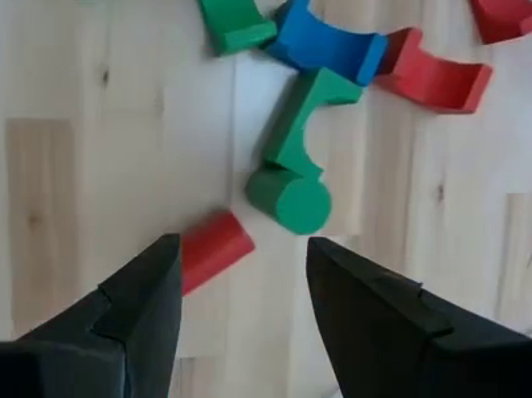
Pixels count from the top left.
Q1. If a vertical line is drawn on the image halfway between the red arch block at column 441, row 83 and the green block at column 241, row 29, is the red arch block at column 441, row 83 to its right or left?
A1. right

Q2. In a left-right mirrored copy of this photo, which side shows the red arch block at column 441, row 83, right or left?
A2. left

